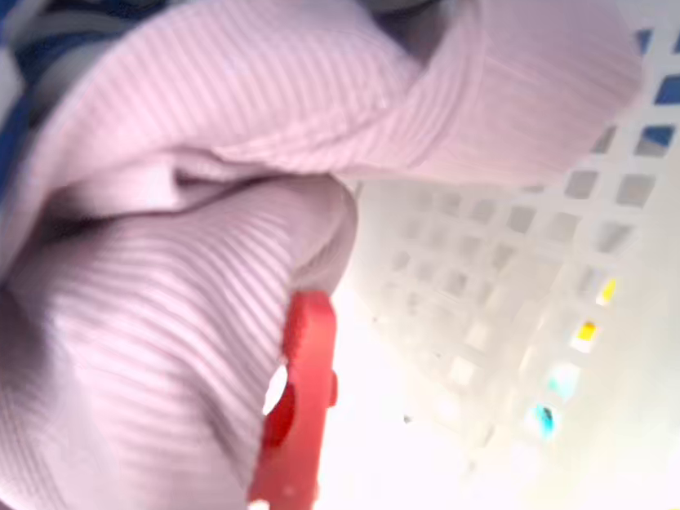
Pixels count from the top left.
Quick one: depth of pixel (144, 155), in m?
Answer: 0.061 metres.
Which is farther from the spot the photo was taken from, pixel (612, 361) or pixel (139, 135)?
Answer: Pixel (612, 361).
How far off is pixel (624, 444) from whoever took this picture, in m?
Answer: 0.121 metres.
